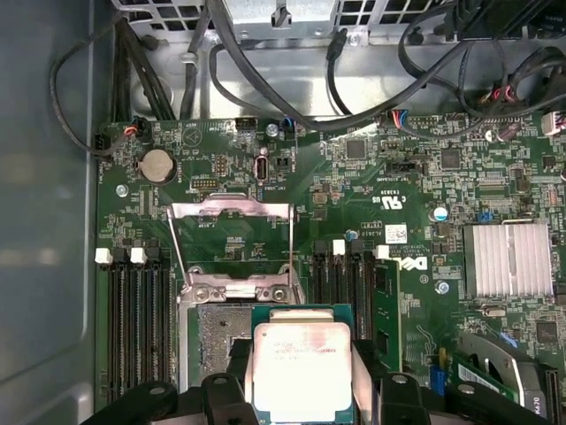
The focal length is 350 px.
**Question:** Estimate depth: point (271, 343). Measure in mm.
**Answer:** 153 mm

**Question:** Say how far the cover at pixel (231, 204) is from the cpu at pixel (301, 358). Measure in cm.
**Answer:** 9.1 cm

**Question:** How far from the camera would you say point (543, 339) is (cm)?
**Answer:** 20.6 cm

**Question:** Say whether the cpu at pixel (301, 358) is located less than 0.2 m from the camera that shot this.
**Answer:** Yes

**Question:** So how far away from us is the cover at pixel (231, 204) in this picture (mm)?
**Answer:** 198 mm

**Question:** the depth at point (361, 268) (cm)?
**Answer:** 20.7 cm

